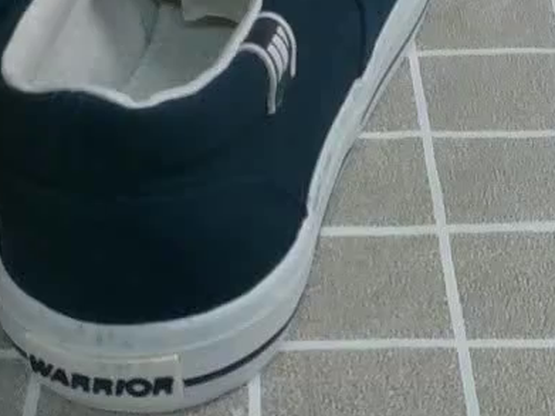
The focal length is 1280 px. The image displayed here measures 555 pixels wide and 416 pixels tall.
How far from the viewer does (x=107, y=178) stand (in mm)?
246

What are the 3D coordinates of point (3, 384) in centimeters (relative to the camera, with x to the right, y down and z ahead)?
(-6.2, 4.0, 29.2)

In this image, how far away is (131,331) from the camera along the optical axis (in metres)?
0.27

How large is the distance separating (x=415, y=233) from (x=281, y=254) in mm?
70

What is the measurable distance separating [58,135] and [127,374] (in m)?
0.06

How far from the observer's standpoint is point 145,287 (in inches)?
10.28

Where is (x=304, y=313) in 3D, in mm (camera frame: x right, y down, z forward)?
(7, 26, 313)

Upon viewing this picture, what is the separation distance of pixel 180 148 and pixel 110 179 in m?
0.01

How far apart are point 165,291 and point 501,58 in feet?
0.59

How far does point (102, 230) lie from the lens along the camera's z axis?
25.3 centimetres

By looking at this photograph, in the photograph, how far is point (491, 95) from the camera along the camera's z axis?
38.6 cm

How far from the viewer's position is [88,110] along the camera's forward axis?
0.781ft

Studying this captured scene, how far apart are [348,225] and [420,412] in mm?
66

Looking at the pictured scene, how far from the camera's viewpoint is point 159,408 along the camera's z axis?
285 millimetres

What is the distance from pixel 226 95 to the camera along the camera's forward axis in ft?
0.81

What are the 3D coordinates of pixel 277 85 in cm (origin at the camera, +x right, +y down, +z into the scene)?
(0.0, -2.4, 25.7)

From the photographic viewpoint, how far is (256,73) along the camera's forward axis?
252 millimetres
